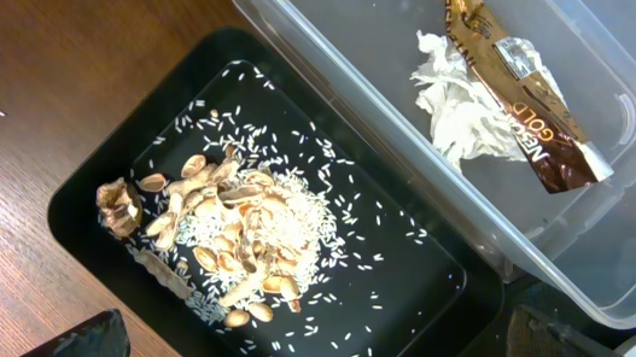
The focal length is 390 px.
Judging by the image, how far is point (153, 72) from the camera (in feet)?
0.978

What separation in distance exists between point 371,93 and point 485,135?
113 millimetres

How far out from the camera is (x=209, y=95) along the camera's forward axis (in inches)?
11.63

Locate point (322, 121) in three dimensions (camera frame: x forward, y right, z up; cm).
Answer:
(29.5, 0.4, 4.3)

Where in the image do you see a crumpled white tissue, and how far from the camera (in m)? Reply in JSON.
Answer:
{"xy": [453, 105], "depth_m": 0.269}

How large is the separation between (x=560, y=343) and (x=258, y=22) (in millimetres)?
283

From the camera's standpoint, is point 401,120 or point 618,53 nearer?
point 401,120

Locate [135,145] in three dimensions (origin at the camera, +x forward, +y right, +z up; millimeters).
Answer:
(282, -131, 24)

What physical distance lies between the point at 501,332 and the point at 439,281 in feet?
0.208

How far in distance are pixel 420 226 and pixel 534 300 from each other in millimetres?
108

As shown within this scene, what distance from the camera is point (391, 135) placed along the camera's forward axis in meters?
0.246

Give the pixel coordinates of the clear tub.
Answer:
[622, 239]

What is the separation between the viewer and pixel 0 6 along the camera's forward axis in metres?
0.297

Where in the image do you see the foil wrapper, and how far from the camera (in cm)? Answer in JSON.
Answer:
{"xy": [513, 94], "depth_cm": 25.1}

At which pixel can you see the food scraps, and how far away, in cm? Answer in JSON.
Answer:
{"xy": [237, 244], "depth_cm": 28.9}

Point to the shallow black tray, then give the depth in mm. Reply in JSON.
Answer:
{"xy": [115, 171], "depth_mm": 282}

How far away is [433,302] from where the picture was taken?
0.299 m

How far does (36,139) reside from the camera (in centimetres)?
29.6

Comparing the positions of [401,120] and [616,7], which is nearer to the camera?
[401,120]

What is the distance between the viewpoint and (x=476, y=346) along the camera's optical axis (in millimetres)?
299

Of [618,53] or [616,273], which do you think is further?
[618,53]

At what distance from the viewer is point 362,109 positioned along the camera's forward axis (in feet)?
0.813
